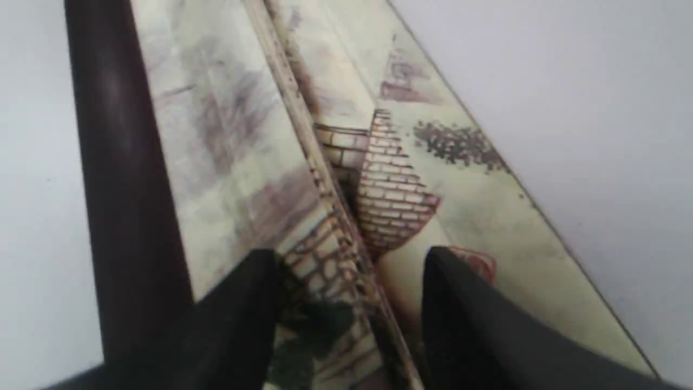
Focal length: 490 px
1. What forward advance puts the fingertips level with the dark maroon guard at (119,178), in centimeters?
1.4 centimeters forward.
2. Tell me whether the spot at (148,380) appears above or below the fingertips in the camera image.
The spot at (148,380) appears below the fingertips in the camera image.
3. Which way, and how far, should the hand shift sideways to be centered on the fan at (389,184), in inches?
Roughly 0.5 inches right.
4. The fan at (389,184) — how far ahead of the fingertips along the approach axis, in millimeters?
Still 23 millimeters.
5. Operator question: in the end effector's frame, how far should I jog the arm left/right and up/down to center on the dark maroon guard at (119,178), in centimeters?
Aligning the claw with the dark maroon guard at (119,178) in gripper coordinates takes 5.9 centimeters left and 2.3 centimeters up.
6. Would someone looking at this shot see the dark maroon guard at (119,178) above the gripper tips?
Yes.
